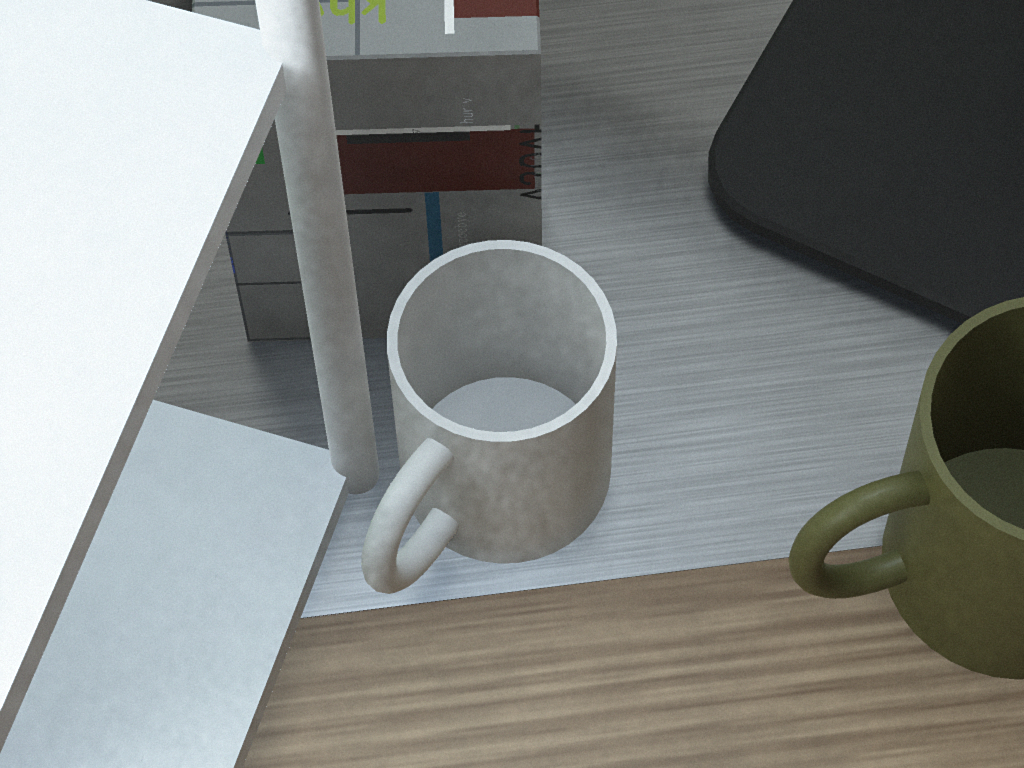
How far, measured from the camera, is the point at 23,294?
59.0 cm

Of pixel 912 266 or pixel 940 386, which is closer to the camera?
pixel 940 386

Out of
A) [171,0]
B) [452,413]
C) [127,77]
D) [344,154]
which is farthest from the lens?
[171,0]

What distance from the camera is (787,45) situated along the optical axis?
34.90 inches

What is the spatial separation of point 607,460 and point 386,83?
144 millimetres

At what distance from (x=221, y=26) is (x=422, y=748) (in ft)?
0.830

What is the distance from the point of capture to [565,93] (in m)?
0.891

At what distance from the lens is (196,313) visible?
853 millimetres

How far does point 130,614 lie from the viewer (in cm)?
79.2

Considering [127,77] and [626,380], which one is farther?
[626,380]

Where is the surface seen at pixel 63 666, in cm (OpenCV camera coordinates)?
(-13.2, 8.3, 78.5)

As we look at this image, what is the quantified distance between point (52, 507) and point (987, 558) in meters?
0.280

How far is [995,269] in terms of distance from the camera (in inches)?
33.28

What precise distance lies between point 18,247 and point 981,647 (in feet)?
1.063

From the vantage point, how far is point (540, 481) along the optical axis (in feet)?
2.508

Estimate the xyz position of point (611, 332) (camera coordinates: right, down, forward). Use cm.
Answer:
(2.8, -1.5, 75.3)

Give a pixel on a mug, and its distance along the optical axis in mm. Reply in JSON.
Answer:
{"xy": [937, 524], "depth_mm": 737}

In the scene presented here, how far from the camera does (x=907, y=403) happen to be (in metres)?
0.835
